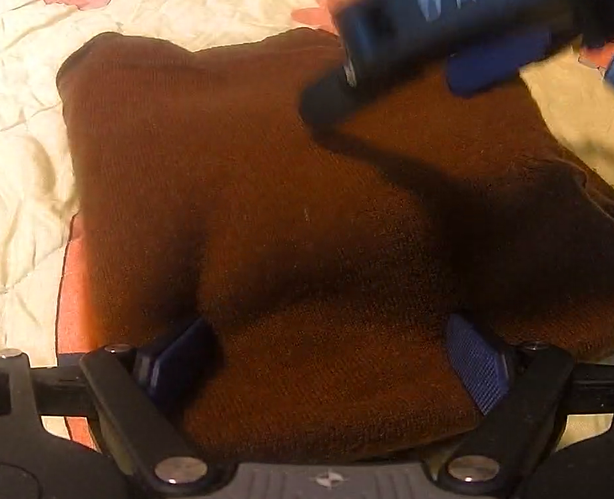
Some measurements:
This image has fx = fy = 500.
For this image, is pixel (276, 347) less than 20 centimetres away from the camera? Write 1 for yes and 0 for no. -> 1
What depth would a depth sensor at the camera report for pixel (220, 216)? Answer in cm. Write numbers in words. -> Sixteen centimetres.
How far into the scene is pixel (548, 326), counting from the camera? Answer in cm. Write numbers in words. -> Fourteen centimetres.
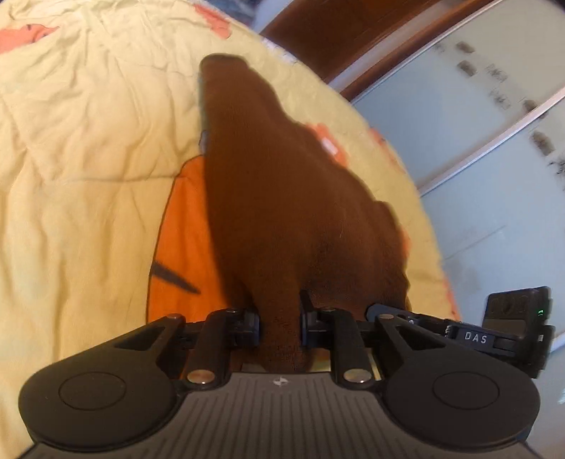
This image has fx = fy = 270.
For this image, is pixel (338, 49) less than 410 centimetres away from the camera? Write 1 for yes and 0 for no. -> 1
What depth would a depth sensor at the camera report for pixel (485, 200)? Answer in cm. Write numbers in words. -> Eighty-one centimetres.
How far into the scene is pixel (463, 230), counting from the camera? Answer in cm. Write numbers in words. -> Eighty-seven centimetres.
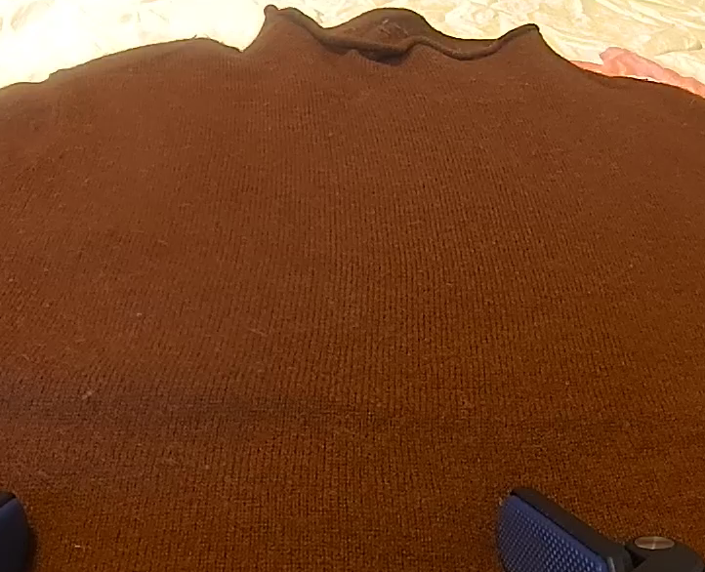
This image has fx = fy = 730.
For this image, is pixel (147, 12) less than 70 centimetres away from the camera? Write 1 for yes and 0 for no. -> 1
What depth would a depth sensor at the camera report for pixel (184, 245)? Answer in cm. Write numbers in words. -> Twenty-two centimetres.
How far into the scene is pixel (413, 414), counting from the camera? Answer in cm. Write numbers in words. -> Seventeen centimetres.
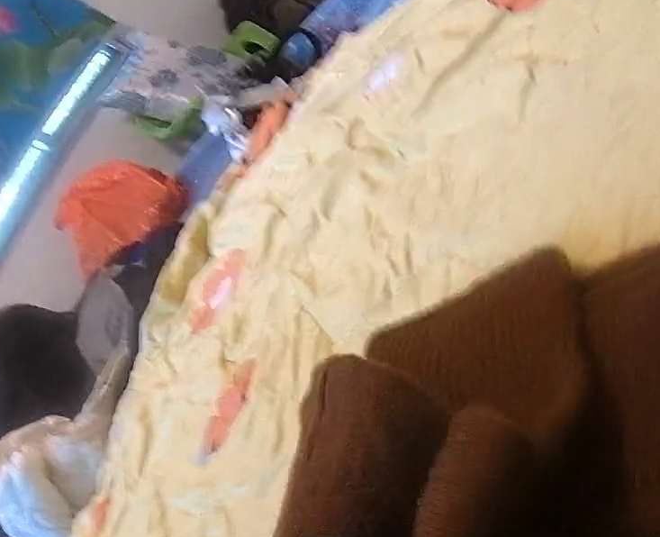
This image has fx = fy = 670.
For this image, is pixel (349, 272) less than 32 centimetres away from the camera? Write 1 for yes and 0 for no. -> 0
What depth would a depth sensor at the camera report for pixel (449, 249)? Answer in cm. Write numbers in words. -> Thirty-two centimetres.
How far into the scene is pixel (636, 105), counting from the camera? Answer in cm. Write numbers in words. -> Twenty-six centimetres.
